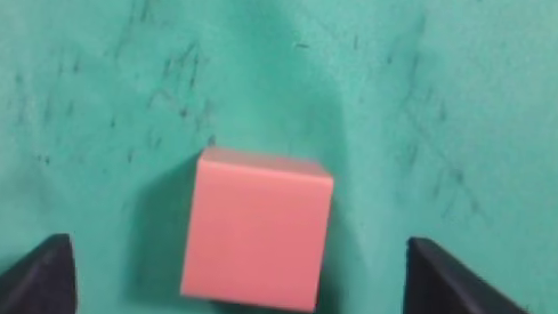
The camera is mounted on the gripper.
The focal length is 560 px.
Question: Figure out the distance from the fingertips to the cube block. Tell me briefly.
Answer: 5 mm, roughly.

